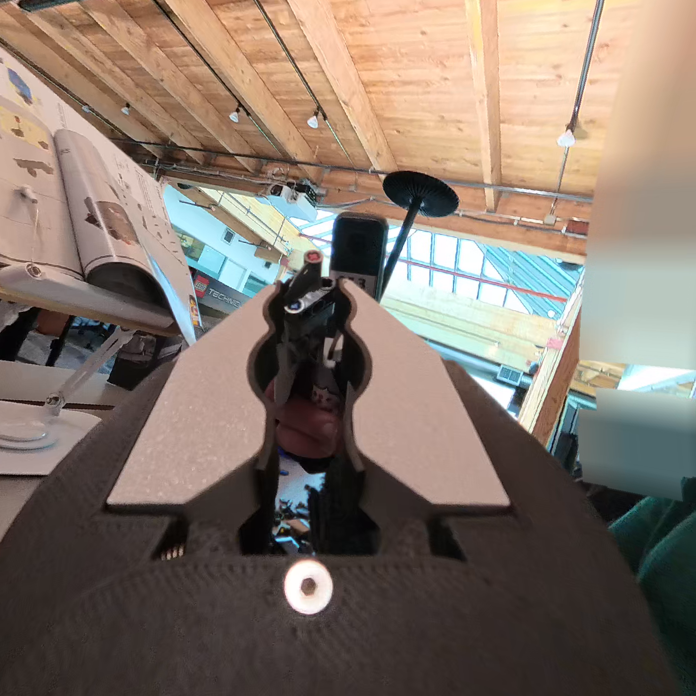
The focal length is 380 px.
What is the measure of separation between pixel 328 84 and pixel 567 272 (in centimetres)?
355.3

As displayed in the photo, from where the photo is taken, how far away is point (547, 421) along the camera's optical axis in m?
3.96

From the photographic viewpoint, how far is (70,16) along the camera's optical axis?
385.4 cm

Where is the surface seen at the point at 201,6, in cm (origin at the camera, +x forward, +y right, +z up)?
(306.2, -132.3, 305.1)

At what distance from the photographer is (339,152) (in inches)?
190.45

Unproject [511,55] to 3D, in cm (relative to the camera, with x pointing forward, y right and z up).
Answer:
(276.2, 116.0, 213.7)

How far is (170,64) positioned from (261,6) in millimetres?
1950

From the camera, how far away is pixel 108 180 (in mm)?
382

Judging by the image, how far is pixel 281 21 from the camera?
305.5 centimetres

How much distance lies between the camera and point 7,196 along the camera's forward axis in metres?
0.28

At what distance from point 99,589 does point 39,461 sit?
40.5 cm

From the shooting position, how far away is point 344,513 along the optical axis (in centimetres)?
18.3

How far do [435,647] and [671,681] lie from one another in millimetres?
28

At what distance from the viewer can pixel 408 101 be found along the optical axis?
11.653 feet

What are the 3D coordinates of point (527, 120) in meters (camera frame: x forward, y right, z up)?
(3.315, 1.501, 1.973)

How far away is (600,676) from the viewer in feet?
0.16

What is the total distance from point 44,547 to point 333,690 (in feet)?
0.15

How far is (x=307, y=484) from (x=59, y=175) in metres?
0.52
